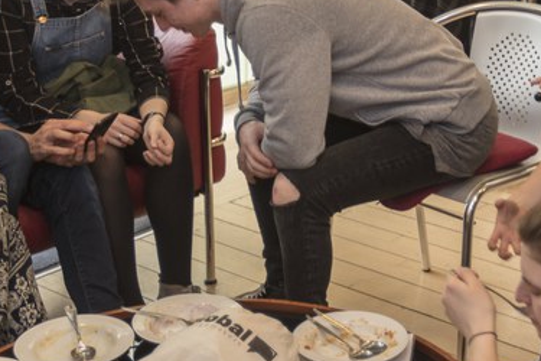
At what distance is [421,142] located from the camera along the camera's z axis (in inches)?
106

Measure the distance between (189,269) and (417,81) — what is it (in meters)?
0.88

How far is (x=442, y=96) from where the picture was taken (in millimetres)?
2669

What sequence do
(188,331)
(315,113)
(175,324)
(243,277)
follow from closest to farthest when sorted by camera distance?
(188,331) → (175,324) → (315,113) → (243,277)

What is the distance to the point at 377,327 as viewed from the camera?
2119 mm

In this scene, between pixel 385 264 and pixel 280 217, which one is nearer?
pixel 280 217

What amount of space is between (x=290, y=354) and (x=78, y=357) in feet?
1.45

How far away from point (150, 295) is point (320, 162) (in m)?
0.89

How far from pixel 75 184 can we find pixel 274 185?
21.5 inches

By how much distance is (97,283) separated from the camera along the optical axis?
2877mm

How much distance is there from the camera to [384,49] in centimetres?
267

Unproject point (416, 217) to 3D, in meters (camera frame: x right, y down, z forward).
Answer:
(0.51, 0.13, 3.75)

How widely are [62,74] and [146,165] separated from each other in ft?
1.14

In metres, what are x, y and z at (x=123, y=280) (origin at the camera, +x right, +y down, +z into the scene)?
(-0.40, 0.27, 2.97)

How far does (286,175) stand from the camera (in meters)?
2.69

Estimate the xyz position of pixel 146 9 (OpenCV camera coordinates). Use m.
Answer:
(-0.30, -0.41, 2.71)

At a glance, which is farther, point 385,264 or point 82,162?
point 385,264

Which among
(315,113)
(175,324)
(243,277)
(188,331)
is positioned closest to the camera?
(188,331)

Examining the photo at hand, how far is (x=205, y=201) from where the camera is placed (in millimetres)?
3295

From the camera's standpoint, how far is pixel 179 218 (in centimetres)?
307

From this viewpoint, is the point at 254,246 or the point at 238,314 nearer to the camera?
the point at 238,314

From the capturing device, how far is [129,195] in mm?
2974

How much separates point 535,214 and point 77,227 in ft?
5.05
